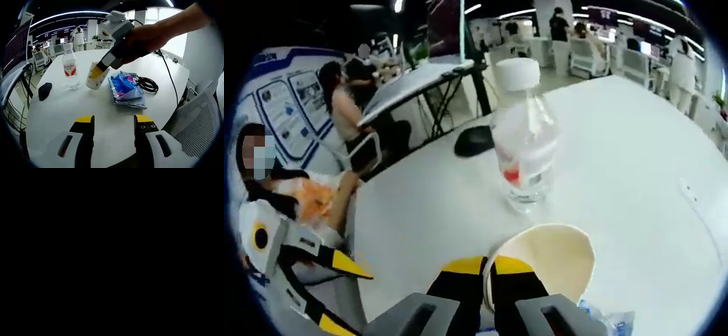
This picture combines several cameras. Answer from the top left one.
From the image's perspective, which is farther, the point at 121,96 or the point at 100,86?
the point at 100,86

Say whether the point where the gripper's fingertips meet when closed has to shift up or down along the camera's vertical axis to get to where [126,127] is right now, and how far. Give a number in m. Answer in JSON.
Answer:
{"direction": "down", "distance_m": 0.064}

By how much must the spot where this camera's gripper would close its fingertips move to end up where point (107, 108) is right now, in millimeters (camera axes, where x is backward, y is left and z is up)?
(-90, 19, -25)

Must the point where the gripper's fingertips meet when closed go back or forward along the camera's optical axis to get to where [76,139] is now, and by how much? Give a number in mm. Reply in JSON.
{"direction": "back", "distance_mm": 76}

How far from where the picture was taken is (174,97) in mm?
267

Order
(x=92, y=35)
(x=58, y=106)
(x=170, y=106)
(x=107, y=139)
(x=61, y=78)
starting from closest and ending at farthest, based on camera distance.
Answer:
(x=107, y=139), (x=58, y=106), (x=170, y=106), (x=61, y=78), (x=92, y=35)

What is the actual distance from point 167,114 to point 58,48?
9.878ft

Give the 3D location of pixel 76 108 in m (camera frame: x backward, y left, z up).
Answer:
(-0.198, 0.116, -0.078)

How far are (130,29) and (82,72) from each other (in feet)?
1.11

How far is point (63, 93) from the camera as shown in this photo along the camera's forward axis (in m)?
0.24

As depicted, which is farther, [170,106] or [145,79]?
[145,79]

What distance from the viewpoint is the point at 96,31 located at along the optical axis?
16.250ft

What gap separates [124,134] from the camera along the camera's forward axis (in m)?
0.15

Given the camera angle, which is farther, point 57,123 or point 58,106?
point 58,106

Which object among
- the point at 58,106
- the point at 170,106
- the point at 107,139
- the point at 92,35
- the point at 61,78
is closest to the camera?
the point at 107,139

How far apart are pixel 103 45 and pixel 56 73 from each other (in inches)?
136.59

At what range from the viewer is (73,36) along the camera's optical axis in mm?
2045

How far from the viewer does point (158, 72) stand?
50.0 cm

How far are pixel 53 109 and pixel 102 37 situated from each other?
19.749 ft

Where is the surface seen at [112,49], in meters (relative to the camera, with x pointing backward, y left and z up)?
(-0.146, 0.004, 0.072)

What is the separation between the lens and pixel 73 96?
0.23m

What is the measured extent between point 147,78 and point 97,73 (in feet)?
0.92

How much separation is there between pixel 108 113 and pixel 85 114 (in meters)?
0.07

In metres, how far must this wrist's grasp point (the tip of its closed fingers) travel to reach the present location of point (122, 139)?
0.09

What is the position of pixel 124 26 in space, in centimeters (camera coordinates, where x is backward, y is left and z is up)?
(-12.8, -2.2, 12.7)

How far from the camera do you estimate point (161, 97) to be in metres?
0.27

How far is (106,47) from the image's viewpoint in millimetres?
3091
